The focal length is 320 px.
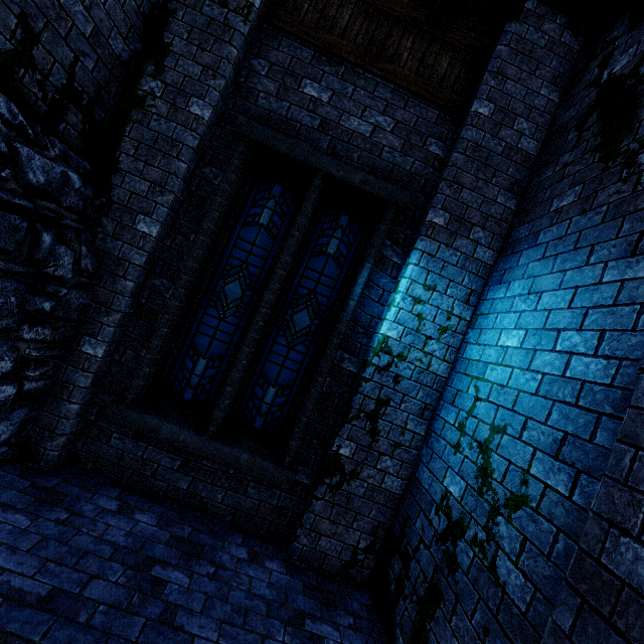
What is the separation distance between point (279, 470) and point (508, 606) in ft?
8.10

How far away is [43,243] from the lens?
9.86 ft

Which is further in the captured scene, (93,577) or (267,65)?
(267,65)

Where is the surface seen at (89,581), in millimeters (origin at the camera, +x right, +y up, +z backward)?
(-1875, -2086, -2592)

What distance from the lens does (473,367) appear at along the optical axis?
3.66 metres

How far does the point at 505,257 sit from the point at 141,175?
4403 millimetres

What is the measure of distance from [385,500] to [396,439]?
73 centimetres

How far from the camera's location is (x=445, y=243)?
3906 mm

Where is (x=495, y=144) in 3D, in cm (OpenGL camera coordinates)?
(214, 219, -397)

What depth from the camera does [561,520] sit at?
6.68 feet

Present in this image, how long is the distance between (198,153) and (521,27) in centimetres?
431

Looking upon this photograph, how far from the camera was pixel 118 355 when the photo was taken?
153 inches

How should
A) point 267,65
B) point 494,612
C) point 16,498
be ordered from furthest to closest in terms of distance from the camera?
point 267,65 → point 16,498 → point 494,612

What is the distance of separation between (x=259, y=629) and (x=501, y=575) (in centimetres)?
207

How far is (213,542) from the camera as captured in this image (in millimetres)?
3525

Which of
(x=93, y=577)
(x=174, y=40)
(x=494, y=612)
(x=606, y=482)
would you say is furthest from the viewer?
(x=174, y=40)

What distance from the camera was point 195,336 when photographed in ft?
14.1

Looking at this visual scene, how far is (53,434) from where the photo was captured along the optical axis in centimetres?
354

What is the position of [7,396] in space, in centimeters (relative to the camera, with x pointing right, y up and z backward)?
(-304, -72, -311)

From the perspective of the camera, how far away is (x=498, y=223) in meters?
3.96

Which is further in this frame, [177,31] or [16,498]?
[177,31]

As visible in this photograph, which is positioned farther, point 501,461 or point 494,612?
point 501,461

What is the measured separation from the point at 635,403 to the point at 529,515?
1152 millimetres
